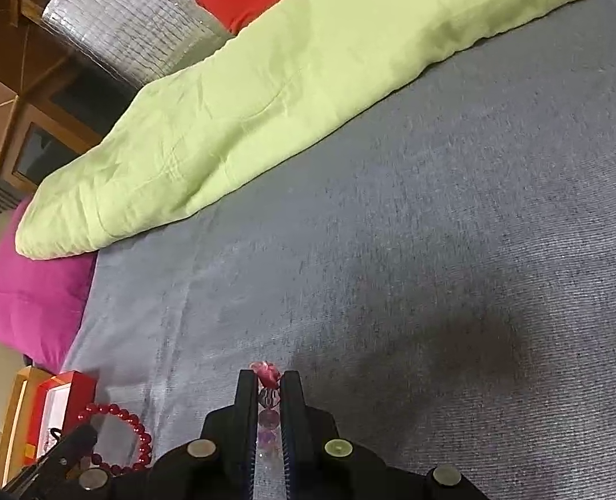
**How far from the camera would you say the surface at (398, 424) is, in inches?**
Around 5.1 in

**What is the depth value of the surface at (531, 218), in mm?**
Around 142 mm

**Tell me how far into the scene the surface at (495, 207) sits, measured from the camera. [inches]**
Around 6.2 in

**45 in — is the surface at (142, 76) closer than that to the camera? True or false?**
True

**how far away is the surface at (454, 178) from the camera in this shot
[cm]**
Around 18.4 cm

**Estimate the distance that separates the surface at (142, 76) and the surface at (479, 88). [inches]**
Around 37.8 in

